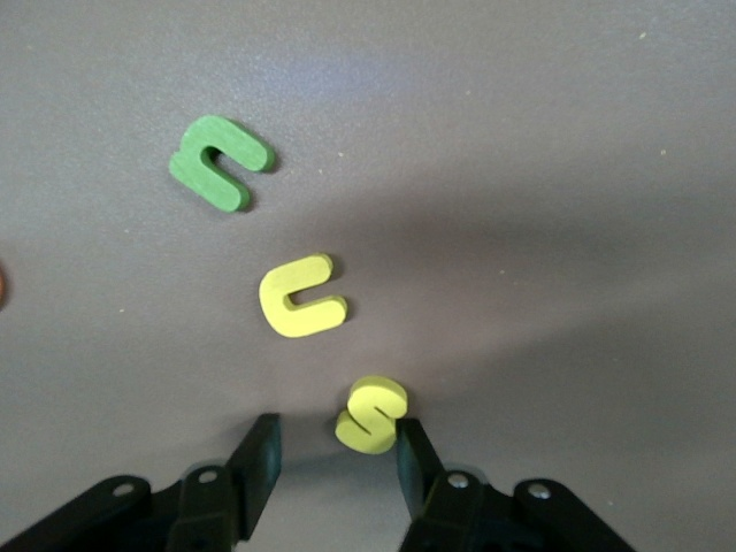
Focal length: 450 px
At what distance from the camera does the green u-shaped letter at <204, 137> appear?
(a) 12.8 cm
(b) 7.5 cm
(a) 12.8 cm

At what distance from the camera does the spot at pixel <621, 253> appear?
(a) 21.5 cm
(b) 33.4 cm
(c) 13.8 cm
(c) 13.8 cm

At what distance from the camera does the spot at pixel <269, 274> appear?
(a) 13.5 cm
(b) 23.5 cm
(a) 13.5 cm

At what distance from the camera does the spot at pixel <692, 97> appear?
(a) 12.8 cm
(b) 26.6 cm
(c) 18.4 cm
(a) 12.8 cm

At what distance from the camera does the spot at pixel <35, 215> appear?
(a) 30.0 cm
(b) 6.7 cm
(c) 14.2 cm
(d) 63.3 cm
(c) 14.2 cm

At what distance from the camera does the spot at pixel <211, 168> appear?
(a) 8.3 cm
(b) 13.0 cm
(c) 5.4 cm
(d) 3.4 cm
(b) 13.0 cm

